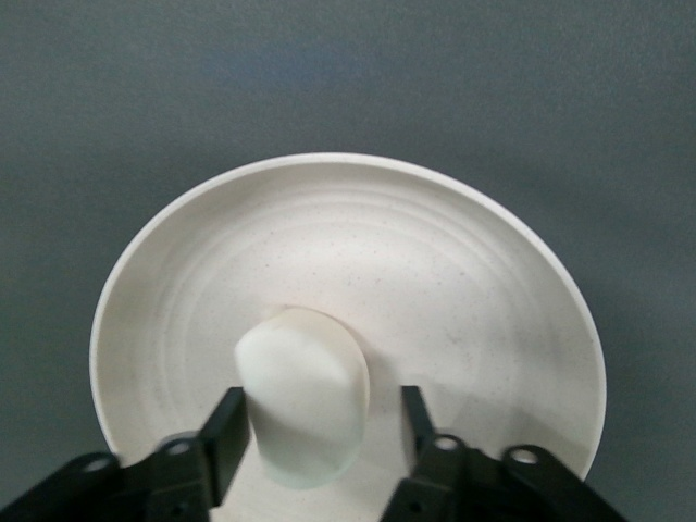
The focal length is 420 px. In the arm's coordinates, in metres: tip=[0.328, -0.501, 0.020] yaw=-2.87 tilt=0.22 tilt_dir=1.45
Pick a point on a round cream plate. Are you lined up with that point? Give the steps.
Round cream plate: pixel (435, 272)
Where the gripper would land: (325, 424)
Offset right in the picture ≈ 0.042 m
Offset up in the picture ≈ 0.056 m
Picture right, in the arm's axes = (cos(yaw), sin(yaw)) = (cos(-2.87), sin(-2.87)) = (-0.963, -0.268)
Picture up, in the arm's axes = (-sin(yaw), cos(yaw)) = (0.268, -0.963)
Move = offset right · picture right + offset up · picture up = 0.042 · (-0.963, -0.268) + 0.056 · (0.268, -0.963) = (-0.025, -0.065) m
Goal = tip + move = (0.328, -0.501) + (-0.025, -0.065) = (0.303, -0.566) m
Length of the move = √((-0.025)² + (-0.065)²) = 0.070 m
Lined up (within 0.02 m)? 0.070 ≥ 0.02, so no
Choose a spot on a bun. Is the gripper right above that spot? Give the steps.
Bun: pixel (305, 392)
Where the gripper would land: (325, 424)
Offset right in the picture ≈ -0.004 m
Offset up in the picture ≈ 0.022 m
Picture right, in the arm's axes = (cos(yaw), sin(yaw)) = (cos(-2.87), sin(-2.87)) = (-0.963, -0.268)
Picture up, in the arm's axes = (-sin(yaw), cos(yaw)) = (0.268, -0.963)
Move = offset right · picture right + offset up · picture up = -0.004 · (-0.963, -0.268) + 0.022 · (0.268, -0.963) = (0.010, -0.020) m
Goal = tip + move = (0.328, -0.501) + (0.010, -0.020) = (0.338, -0.521) m
Length of the move = √(0.010² + (-0.020)²) = 0.022 m
Lined up (within 0.02 m)? 0.022 ≥ 0.02, so no
